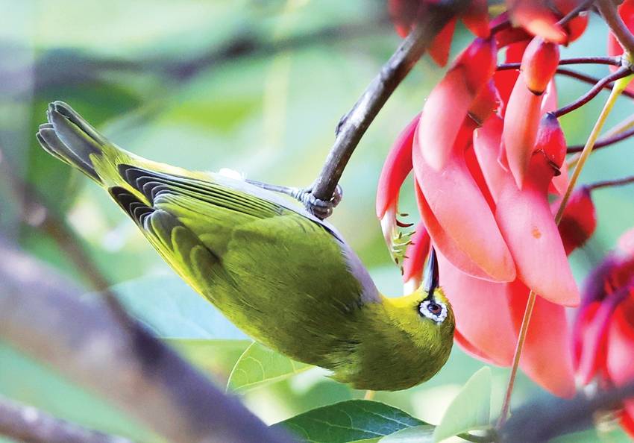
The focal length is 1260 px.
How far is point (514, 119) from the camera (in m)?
0.248
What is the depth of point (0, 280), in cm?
19.0
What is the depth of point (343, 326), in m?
0.320
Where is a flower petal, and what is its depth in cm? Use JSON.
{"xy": [462, 216], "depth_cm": 24.7}
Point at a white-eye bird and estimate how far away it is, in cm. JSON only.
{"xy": [266, 265], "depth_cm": 31.6}
